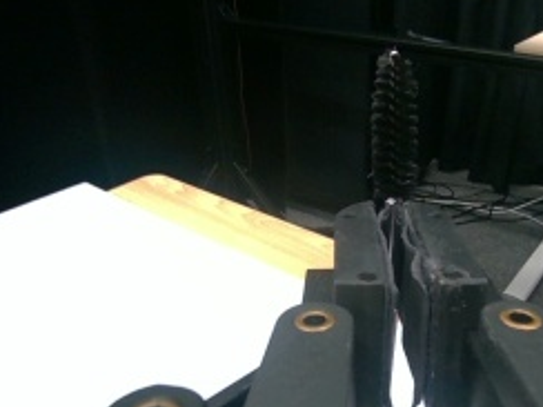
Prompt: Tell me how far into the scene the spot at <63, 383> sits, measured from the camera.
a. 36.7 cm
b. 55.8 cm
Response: a

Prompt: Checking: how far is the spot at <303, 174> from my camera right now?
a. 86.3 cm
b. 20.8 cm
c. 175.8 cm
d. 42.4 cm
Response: c

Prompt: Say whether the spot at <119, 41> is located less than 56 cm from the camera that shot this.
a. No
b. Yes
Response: a

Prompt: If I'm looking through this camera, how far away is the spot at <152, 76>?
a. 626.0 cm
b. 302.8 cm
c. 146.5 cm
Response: c

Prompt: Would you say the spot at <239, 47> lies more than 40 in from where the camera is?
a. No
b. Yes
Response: b

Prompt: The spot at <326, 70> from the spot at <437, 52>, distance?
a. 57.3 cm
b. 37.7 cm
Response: a

